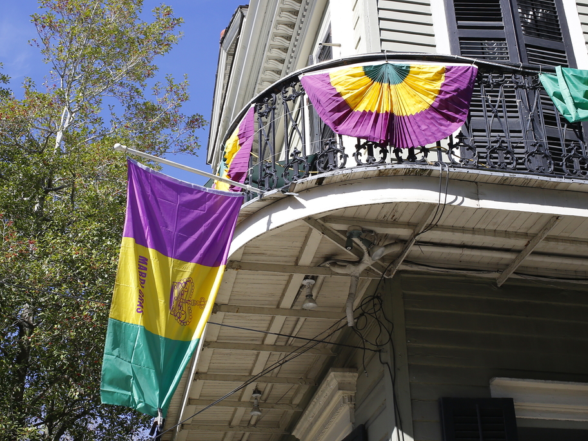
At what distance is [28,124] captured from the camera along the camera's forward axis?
14656mm

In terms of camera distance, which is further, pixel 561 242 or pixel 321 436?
pixel 321 436

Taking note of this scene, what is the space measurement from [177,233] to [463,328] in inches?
103

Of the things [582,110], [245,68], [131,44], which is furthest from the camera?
[131,44]

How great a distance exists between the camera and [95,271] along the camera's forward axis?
438 inches

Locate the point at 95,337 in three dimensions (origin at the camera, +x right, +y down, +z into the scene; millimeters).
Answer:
(-2838, 1676, 10994)

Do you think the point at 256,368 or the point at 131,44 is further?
the point at 131,44

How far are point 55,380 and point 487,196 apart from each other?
739 cm

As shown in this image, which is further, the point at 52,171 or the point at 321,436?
the point at 52,171

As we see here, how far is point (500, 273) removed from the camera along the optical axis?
710cm

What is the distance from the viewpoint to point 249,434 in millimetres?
10099

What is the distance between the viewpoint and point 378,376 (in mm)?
6905

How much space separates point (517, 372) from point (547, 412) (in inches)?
16.6

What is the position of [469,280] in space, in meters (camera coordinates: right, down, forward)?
(1.57, 0.54, 7.14)

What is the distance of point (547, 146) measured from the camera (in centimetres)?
642

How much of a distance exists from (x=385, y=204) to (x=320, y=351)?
2.65m

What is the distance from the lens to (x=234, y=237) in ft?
21.7

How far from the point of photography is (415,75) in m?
6.57

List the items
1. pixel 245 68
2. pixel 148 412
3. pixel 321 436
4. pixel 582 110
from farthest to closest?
pixel 245 68
pixel 321 436
pixel 582 110
pixel 148 412

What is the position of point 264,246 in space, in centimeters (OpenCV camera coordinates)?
(-26, 23, 675)

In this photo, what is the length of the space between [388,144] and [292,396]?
13.0ft

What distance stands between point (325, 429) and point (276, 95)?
3.52 meters

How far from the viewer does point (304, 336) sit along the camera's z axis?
8101 mm
